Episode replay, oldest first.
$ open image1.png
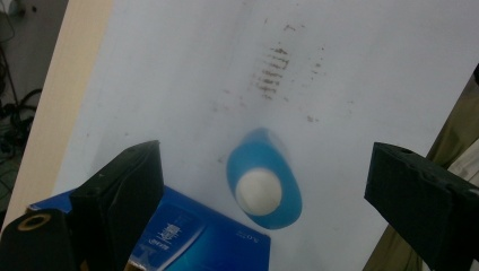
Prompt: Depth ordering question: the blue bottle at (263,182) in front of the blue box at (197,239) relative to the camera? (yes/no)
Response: yes

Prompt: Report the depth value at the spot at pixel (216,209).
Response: 37.8 centimeters

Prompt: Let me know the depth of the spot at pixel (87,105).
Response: 39.4 centimeters

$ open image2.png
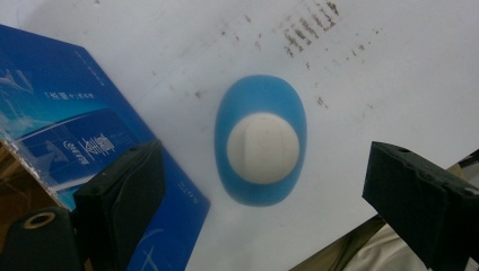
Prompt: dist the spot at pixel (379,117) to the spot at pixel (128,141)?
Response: 28.3 centimeters

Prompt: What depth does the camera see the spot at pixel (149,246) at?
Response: 18.0 centimeters

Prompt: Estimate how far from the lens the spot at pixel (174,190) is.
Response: 26.1 centimeters

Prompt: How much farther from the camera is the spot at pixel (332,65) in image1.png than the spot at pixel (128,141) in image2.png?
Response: 9.6 centimeters

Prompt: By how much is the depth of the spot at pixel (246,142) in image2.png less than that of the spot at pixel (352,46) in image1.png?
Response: 22.6 centimeters

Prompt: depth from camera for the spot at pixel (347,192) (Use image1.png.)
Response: 35.0 centimeters

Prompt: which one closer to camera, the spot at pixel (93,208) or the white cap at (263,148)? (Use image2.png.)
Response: the spot at pixel (93,208)

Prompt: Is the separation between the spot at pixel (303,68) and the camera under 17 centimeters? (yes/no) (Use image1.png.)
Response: no

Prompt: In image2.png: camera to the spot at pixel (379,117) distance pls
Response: 29.1 centimeters

